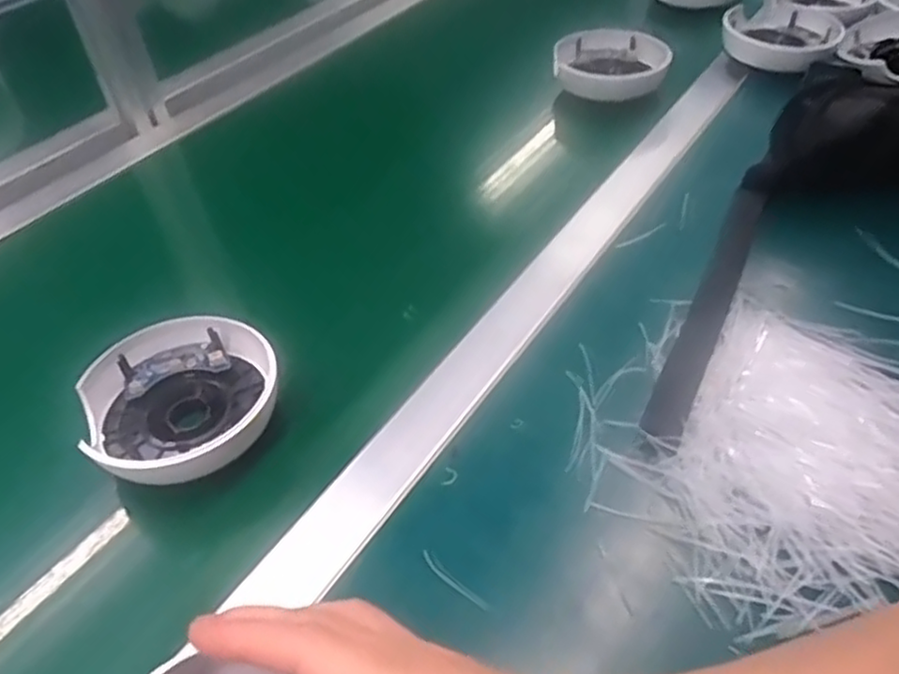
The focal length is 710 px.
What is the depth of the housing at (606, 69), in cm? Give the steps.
Opposite edges: (552, 61), (671, 61)
Physical size ≈ 12.4 cm
Size in pixels = 671 - 552 = 119 px
Depth = focal length * physical size / size in pixels = 710 * 12.4 / 119 = 74.0 cm
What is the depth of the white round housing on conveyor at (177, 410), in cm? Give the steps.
Opposite edges: (75, 390), (277, 390)
Physical size ≈ 12.6 cm
Size in pixels = 277 - 75 = 202 px
Depth = focal length * physical size / size in pixels = 710 * 12.6 / 202 = 44.3 cm
